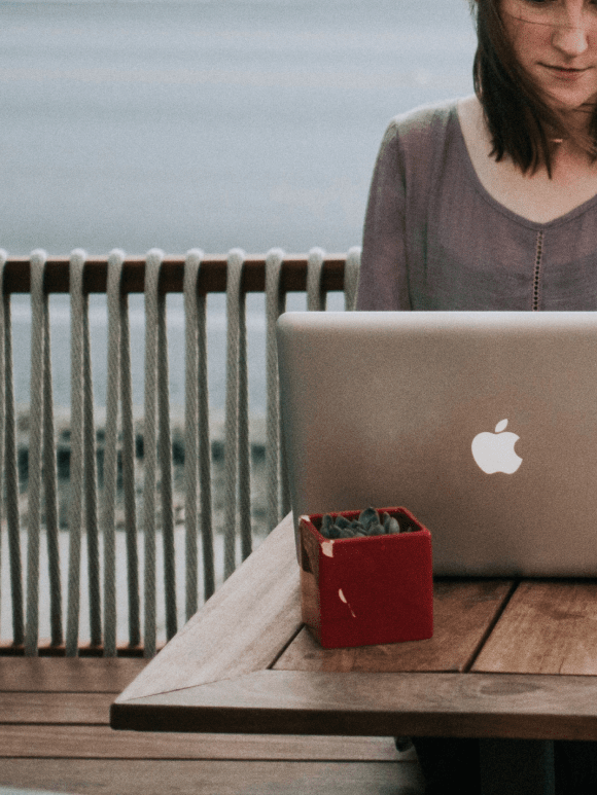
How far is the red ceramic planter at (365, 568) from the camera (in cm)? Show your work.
Edge pixels: (366, 507), (366, 645)
True size: about 11.1 cm
Apparent size = 645 - 507 = 138 px
Focal length: about 2910 px
Depth = focal length * true size / apparent size = 2910 * 11.1 / 138 = 234.1 cm
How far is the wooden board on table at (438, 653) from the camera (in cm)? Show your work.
Edge pixels: (273, 666), (511, 582)
True size: about 20.4 cm
Apparent size = sqrt((511 - 273)^2 + (666 - 582)^2) = 252 px
Depth = focal length * true size / apparent size = 2910 * 20.4 / 252 = 235.6 cm
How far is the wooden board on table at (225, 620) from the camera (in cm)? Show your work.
Edge pixels: (292, 517), (123, 698)
True size: about 20.5 cm
Apparent size = sqrt((292 - 123)^2 + (698 - 517)^2) = 248 px
Depth = focal length * true size / apparent size = 2910 * 20.5 / 248 = 240.5 cm
